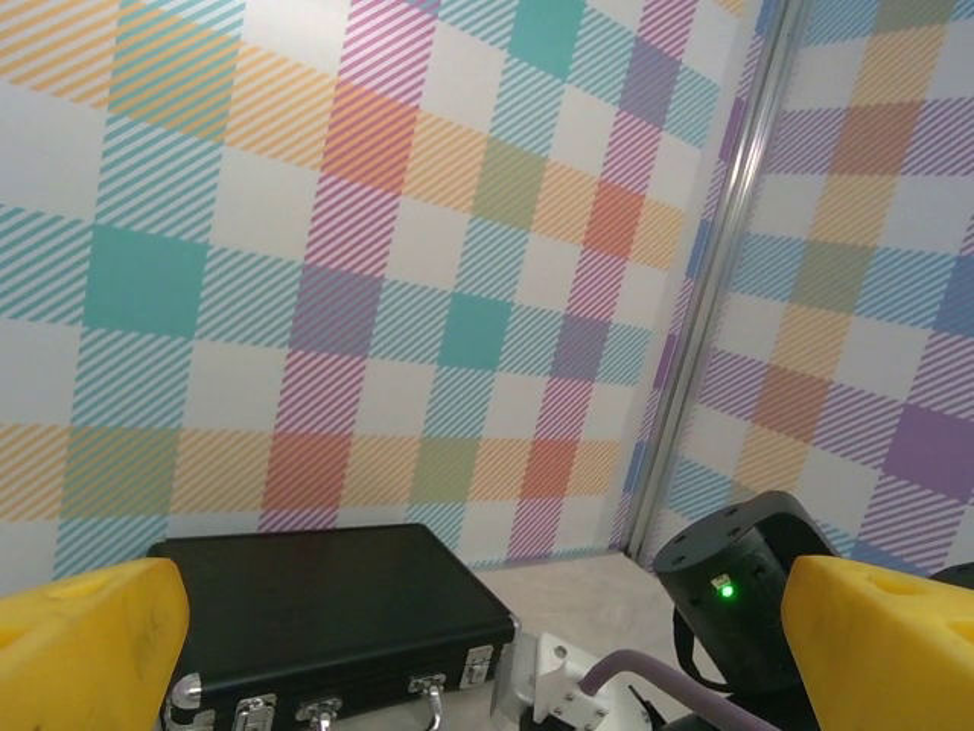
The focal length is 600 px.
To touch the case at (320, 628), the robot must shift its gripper 128 mm to the left, 329 mm down and 273 mm forward.
